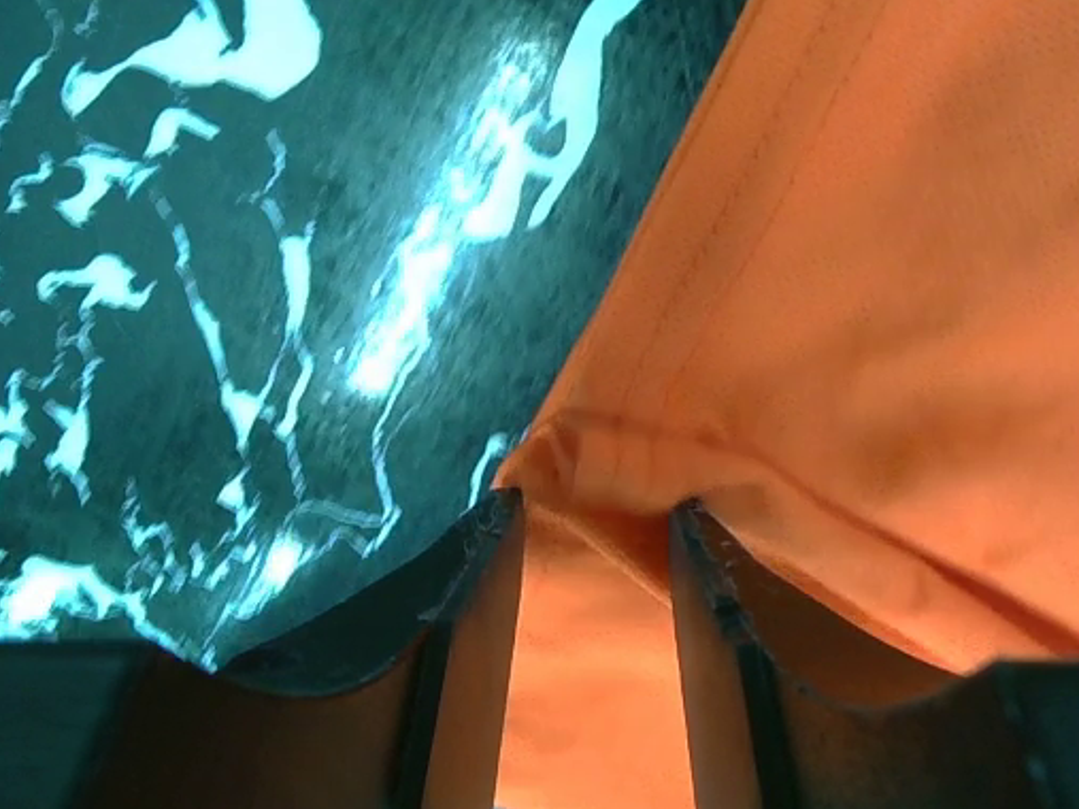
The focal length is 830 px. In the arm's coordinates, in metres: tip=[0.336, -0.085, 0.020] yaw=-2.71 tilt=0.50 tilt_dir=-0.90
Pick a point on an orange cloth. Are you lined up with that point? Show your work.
Orange cloth: pixel (937, 316)
Going straight down, the gripper lands at: (595, 512)
Offset right in the image ≈ 0.054 m
Offset up in the image ≈ 0.039 m
Image right, in the arm's axes = (cos(yaw), sin(yaw)) = (cos(-2.71), sin(-2.71)) = (-0.908, -0.418)
Image up, in the arm's axes = (-sin(yaw), cos(yaw)) = (0.418, -0.908)
Move = offset right * image right + offset up * image up = 0.054 * (-0.908, -0.418) + 0.039 * (0.418, -0.908) = (-0.033, -0.058) m
New position = tip + move = (0.336, -0.085) + (-0.033, -0.058) = (0.303, -0.143) m
Distance to move = sqrt((-0.033)^2 + (-0.058)^2) = 0.067 m
Lined up (within 0.02 m)? 0.067 >= 0.02, so no
